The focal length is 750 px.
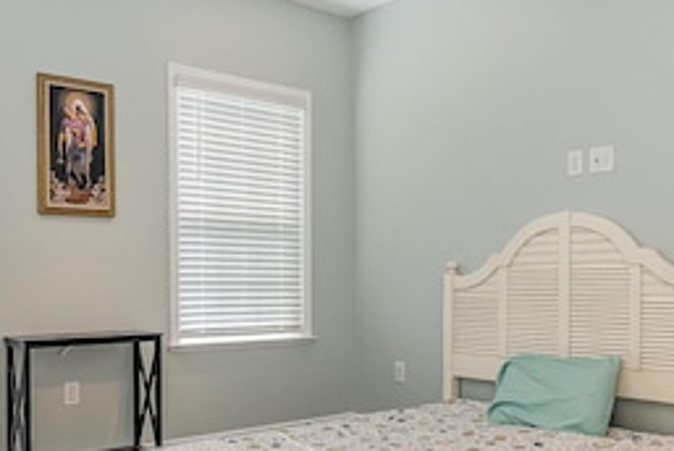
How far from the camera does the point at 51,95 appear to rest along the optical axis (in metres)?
4.04

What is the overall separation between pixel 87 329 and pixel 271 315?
126cm

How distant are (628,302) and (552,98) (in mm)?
1193

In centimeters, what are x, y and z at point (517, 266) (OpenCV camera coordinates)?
(100, 24, 417)

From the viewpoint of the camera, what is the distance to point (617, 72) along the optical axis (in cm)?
383

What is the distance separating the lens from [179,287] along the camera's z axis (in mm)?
4484

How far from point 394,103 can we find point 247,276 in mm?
1523

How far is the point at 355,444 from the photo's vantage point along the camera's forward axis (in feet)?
10.5

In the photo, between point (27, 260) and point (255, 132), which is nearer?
point (27, 260)

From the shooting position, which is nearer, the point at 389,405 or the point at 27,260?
the point at 27,260

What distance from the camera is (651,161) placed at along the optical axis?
3.66 metres

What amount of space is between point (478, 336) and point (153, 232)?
2.00 meters

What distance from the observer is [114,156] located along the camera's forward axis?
4.26m

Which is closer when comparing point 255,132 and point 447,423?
point 447,423

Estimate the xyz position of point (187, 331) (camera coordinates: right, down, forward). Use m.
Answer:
(-0.91, 0.66, 4.52)

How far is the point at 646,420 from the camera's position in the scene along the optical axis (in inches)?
140

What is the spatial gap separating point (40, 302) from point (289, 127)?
2026mm

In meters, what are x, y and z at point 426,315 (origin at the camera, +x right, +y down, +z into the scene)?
(0.57, 0.59, 4.78)

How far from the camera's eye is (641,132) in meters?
3.71

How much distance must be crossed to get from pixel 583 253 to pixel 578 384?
0.70 metres

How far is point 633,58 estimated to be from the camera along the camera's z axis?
377cm
